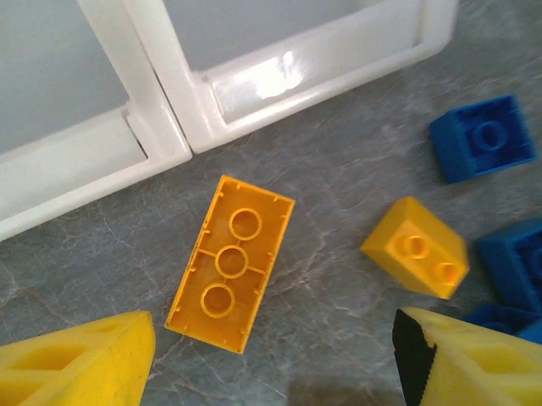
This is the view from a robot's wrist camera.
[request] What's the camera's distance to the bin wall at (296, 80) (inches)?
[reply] 5.2 inches
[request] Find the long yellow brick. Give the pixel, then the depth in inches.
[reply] (229, 265), 5.3 inches
